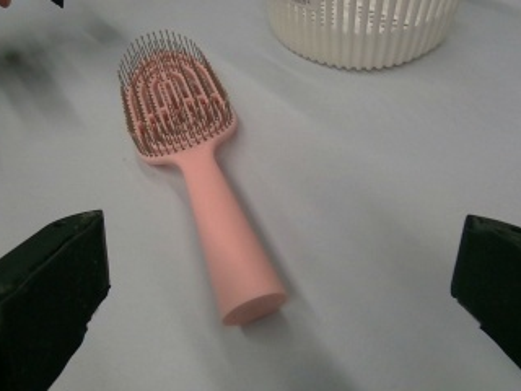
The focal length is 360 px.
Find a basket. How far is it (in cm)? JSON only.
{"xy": [363, 28], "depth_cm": 23.0}
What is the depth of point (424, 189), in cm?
19.3
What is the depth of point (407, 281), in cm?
16.5
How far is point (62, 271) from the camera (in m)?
0.069
